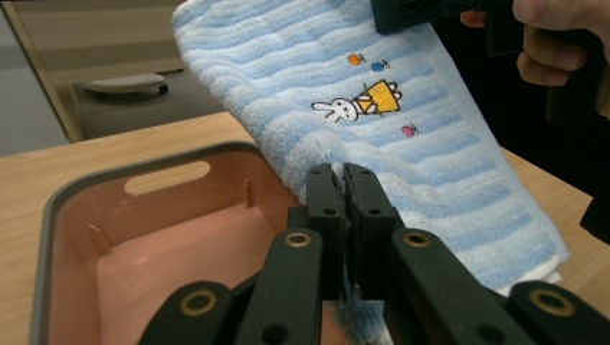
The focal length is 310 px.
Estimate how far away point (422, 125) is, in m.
0.181
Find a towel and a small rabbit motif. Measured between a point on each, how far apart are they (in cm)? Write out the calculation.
Towel: at (341, 94), depth ~ 18.6 cm
Small rabbit motif: at (376, 101), depth ~ 18.3 cm
Difference in the image plane ~ 2.1 cm
Depth difference = 18.6 - 18.3 = 0.3 cm
Straight-line distance = sqrt(difference in the image plane**2 + depth difference**2) = sqrt(2.1**2 + 0.3**2) = 2.1 cm
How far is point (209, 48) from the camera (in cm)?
19.8
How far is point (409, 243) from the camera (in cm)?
7.0
